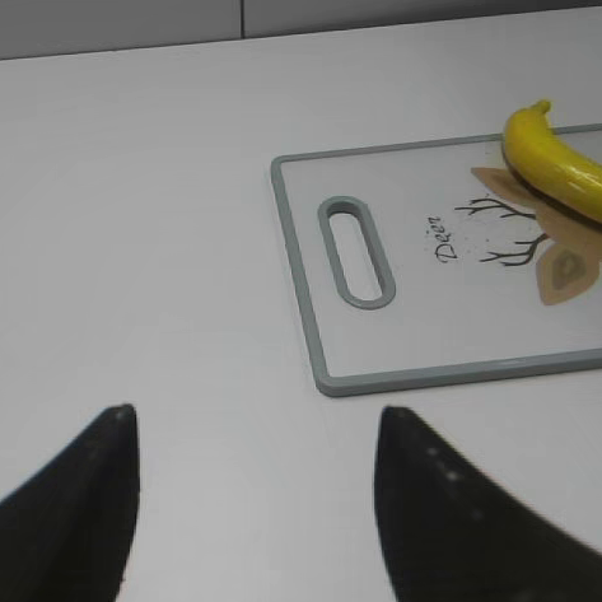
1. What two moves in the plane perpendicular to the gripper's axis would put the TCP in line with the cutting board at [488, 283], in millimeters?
Right: 163 mm, then down: 76 mm
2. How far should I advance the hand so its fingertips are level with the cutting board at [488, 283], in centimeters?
30.3 cm
